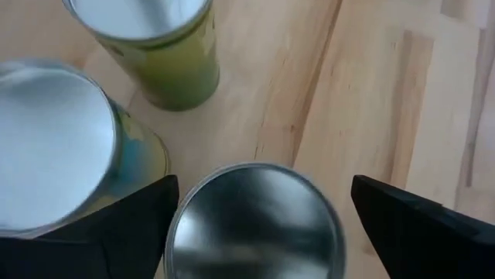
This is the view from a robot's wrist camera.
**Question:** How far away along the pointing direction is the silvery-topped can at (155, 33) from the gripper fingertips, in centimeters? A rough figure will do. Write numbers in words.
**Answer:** two centimetres

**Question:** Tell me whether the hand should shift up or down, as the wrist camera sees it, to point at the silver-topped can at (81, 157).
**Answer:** up

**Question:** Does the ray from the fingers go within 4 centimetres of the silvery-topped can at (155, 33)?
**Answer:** no

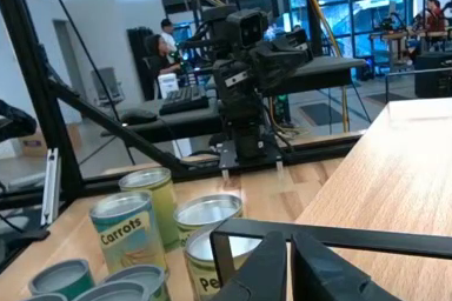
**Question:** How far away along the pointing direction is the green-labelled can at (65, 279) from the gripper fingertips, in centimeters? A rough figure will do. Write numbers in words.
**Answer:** twenty-seven centimetres

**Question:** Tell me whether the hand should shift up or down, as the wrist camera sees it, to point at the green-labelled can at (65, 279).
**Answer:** down

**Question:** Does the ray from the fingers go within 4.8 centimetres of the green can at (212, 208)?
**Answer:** no

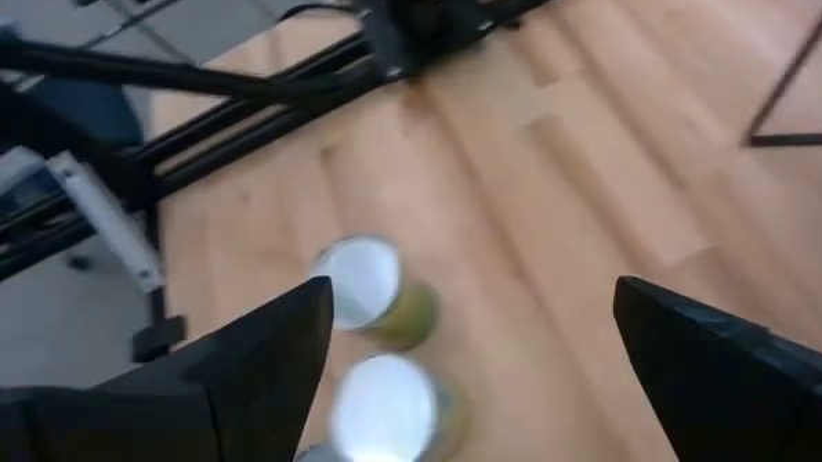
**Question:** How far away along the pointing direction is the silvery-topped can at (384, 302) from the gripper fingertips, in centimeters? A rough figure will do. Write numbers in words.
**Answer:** fifteen centimetres

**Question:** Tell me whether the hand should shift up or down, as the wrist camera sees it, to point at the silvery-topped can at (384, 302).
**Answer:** down

